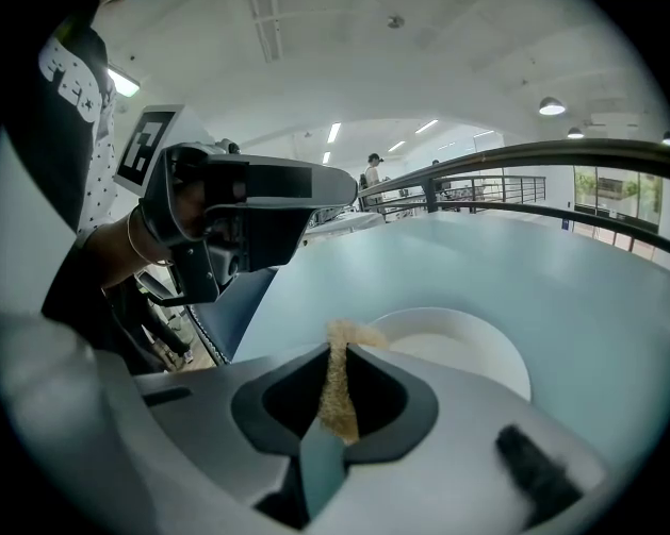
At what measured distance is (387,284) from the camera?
0.260m

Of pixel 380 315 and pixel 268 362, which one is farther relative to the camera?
pixel 380 315

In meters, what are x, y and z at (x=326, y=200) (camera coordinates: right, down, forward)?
(-0.006, -0.046, 0.105)

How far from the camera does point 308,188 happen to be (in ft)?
0.316

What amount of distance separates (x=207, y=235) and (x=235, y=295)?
337 millimetres

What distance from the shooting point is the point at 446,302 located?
18.1cm

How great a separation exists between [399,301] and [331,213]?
5.281 feet

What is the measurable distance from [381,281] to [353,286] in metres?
0.051

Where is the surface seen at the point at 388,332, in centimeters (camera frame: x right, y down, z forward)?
(5.5, 6.8, 15.7)

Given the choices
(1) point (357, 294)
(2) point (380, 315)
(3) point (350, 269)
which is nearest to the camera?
(2) point (380, 315)

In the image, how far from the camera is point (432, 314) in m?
0.153

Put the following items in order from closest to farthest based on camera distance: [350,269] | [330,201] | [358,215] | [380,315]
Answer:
[330,201] → [380,315] → [350,269] → [358,215]

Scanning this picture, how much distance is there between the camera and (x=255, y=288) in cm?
44.6

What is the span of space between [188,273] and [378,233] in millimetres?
580

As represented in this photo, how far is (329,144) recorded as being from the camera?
372.8 centimetres

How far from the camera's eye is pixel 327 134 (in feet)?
11.160

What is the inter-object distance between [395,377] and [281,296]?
29.0 cm

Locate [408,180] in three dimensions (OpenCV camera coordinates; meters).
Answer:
(0.544, -0.651, 1.048)

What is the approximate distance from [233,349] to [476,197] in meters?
4.506

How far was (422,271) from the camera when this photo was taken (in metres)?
0.264

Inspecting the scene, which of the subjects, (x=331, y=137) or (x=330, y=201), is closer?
(x=330, y=201)

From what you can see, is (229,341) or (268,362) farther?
(229,341)

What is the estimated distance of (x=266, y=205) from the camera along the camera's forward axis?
9.3 cm
